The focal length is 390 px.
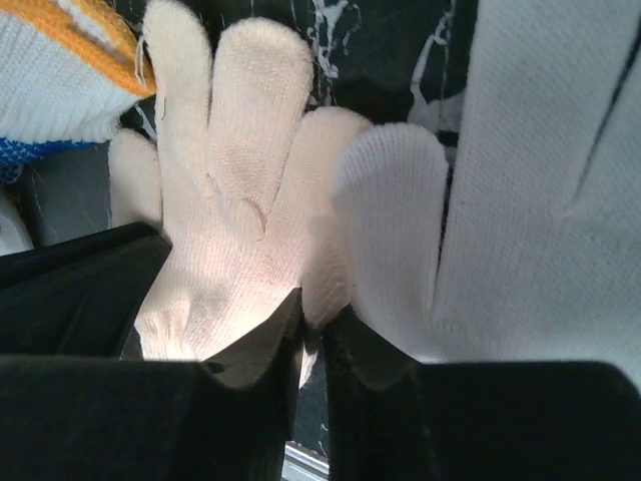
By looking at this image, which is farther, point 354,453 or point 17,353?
point 17,353

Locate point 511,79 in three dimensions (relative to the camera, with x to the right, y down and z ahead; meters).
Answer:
(0.041, -0.036, 0.085)

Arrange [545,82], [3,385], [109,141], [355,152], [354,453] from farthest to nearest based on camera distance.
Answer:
1. [109,141]
2. [355,152]
3. [545,82]
4. [354,453]
5. [3,385]

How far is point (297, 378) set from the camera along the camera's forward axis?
124 mm

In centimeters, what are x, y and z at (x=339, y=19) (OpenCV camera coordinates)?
(0.5, -5.8, 10.1)

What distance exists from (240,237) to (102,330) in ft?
0.246

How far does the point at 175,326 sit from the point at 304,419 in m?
0.082

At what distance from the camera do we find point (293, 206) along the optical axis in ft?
0.432

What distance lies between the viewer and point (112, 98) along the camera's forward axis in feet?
0.456

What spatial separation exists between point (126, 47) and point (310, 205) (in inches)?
3.23

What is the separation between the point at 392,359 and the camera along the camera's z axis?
0.081m

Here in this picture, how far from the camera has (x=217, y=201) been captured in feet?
0.485

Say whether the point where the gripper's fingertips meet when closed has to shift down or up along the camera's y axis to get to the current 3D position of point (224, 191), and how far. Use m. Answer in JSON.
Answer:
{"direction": "up", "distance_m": 0.039}

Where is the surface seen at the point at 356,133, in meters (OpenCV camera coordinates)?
(0.010, -0.031, 0.108)

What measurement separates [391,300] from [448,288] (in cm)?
1.9

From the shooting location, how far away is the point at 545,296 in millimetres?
103

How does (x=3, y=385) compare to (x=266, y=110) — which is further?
(x=266, y=110)

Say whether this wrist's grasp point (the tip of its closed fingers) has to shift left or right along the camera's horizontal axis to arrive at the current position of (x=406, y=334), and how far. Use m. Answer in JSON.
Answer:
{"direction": "right", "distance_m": 0.031}

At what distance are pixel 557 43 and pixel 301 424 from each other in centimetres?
19.7

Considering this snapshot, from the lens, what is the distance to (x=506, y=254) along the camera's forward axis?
0.103m

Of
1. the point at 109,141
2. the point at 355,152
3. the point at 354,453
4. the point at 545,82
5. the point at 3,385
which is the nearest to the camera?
the point at 3,385

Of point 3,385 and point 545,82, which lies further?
point 545,82

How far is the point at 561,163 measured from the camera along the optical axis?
3.44 inches

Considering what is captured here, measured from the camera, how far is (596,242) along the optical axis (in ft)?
0.299

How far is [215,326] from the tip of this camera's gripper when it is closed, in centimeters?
5.5

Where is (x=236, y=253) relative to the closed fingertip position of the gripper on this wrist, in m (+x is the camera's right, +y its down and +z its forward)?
(-0.031, -0.016, 0.006)

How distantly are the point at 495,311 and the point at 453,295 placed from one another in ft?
0.040
